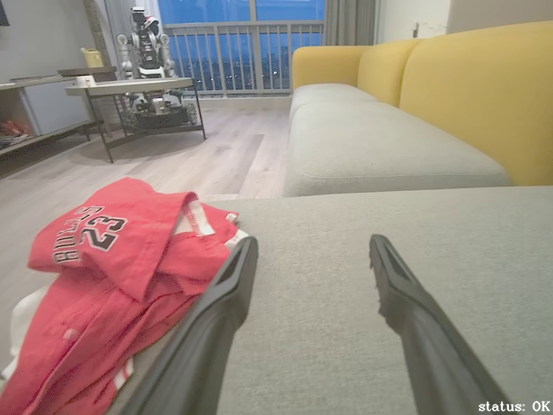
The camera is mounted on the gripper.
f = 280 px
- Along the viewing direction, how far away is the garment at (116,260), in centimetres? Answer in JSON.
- {"answer_cm": 23.7}
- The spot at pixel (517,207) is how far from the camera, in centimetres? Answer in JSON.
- {"answer_cm": 36.4}
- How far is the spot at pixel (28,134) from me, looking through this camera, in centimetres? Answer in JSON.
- {"answer_cm": 206.6}
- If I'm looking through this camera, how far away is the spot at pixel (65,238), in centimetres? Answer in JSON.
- {"answer_cm": 25.5}
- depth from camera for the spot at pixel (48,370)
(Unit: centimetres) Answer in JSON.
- {"answer_cm": 19.2}
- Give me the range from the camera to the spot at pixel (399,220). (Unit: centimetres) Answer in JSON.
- {"answer_cm": 36.3}
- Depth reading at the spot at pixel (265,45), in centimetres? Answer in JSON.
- {"answer_cm": 359.9}
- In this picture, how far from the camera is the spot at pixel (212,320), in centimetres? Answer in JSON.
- {"answer_cm": 7.2}
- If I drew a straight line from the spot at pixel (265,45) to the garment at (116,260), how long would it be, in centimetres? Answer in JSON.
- {"answer_cm": 394.3}
